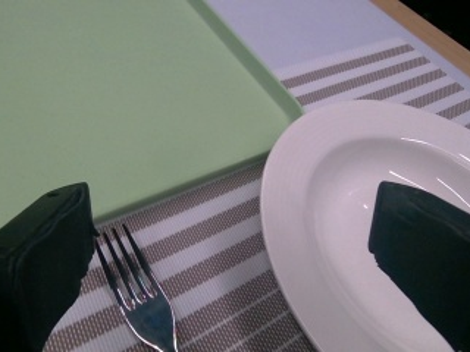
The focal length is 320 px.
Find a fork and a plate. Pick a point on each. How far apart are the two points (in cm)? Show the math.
Fork: pixel (143, 302), depth ≈ 16.8 cm
Plate: pixel (359, 143), depth ≈ 22.3 cm
Offset across the image ≈ 16.7 cm
Depth offset = 22.3 - 16.8 = 5.5 cm
Distance = √(offset across the image² + depth offset²) = √(16.7² + 5.5²) = 17.6 cm
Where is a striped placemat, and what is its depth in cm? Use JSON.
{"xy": [196, 231], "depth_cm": 19.7}
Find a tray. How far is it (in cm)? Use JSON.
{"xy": [112, 94], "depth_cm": 24.8}
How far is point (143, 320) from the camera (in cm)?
16.3
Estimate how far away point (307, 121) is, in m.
0.21
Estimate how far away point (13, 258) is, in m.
0.06
